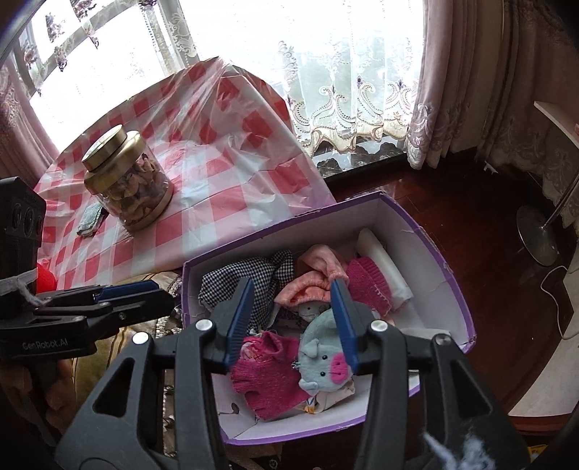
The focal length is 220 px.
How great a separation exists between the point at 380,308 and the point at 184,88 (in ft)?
2.467

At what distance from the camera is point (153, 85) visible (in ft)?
1.724

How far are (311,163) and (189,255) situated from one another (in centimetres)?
24.3

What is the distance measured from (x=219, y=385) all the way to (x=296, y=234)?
0.234 m

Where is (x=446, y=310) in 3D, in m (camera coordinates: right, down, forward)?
(0.195, 0.108, 0.218)

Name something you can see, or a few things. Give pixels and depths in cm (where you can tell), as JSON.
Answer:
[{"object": "checked cloth", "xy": [264, 281], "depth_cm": 28.2}, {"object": "purple box", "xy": [454, 289], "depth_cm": 20.4}, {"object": "glass jar", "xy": [129, 181]}, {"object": "pink garment", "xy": [318, 275], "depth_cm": 29.7}, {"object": "plush toy", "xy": [322, 358], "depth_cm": 22.7}, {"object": "checked tablecloth", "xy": [232, 156], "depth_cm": 39.0}]

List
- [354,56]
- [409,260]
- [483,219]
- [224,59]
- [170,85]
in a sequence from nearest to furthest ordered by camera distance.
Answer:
[409,260] < [224,59] < [170,85] < [354,56] < [483,219]

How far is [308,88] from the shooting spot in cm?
80.4

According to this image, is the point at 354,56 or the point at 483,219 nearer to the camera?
the point at 354,56

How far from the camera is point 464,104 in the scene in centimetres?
76.1

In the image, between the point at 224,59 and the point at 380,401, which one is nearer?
the point at 380,401

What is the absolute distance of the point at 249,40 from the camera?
58.5 centimetres

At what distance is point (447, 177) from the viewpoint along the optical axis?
3.537 feet

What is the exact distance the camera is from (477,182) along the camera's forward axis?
1027 mm

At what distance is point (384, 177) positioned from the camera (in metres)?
1.153

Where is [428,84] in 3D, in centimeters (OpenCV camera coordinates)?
(56.6, -58.8, 65.9)

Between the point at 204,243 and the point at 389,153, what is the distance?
116.3 centimetres

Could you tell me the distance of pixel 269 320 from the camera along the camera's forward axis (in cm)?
29.1
